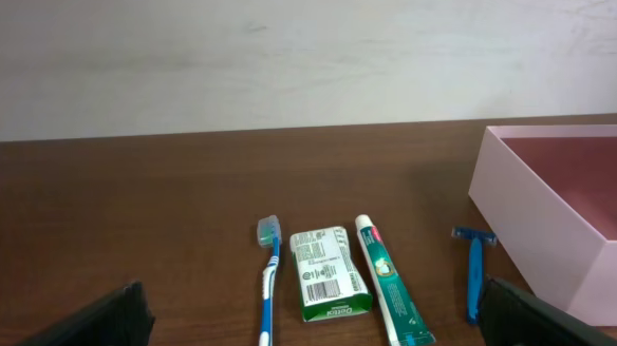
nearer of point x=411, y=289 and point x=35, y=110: point x=411, y=289
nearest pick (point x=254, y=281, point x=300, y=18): point x=254, y=281
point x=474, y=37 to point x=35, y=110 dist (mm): 762
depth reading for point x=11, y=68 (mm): 565
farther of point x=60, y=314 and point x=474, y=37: point x=474, y=37
